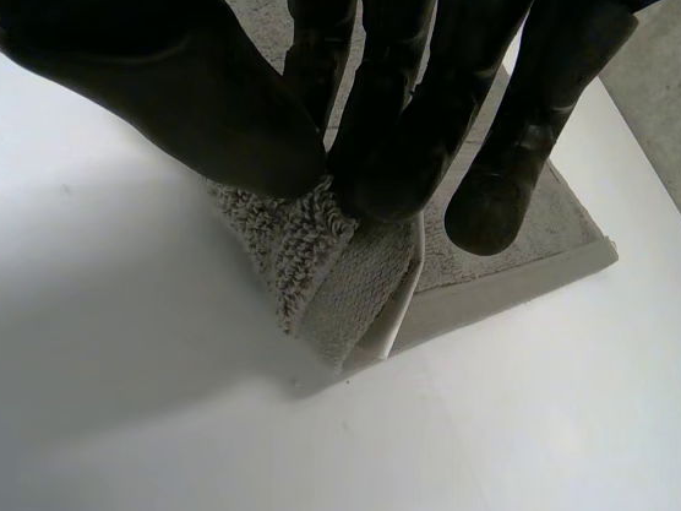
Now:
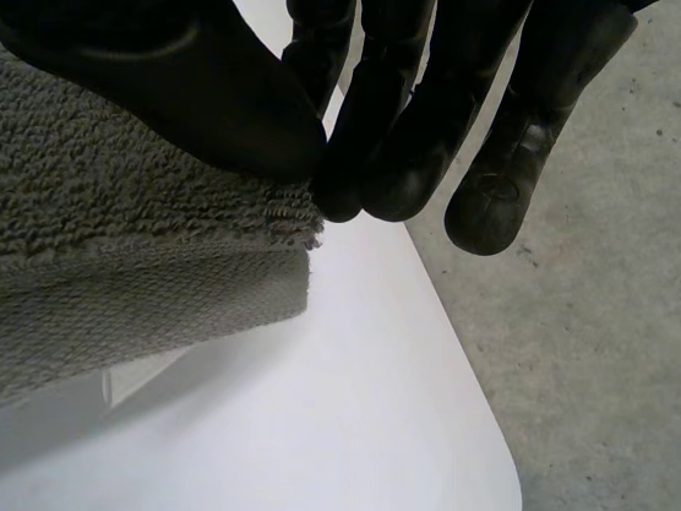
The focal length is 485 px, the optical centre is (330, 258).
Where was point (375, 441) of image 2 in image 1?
out of view
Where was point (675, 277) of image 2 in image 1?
out of view
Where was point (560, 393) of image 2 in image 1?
out of view
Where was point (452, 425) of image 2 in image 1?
out of view
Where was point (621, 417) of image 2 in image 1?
out of view
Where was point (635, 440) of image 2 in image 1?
out of view
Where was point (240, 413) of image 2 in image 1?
[645, 447]
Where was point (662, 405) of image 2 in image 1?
out of view
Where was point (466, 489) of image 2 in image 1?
out of view
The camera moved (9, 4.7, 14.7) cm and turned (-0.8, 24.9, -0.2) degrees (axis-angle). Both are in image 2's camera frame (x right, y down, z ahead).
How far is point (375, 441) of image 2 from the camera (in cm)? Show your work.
Match in image 1: out of view, so can't triangulate
Estimated depth ≈ 29.3 cm
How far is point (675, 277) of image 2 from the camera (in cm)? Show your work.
Match in image 1: out of view, so can't triangulate
Estimated depth ≈ 46.2 cm
